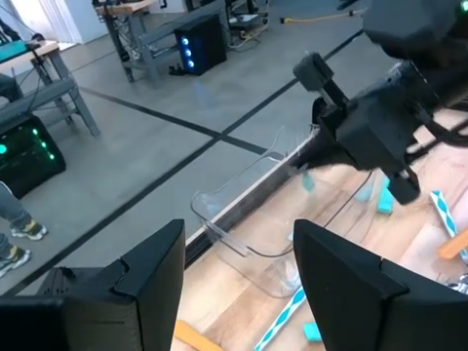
1. What 3D move, in the hand's own frame, puts the fingertips on the orange handle at (450, 249)?
Right by 11.7 inches, down by 6.5 inches, forward by 9.8 inches
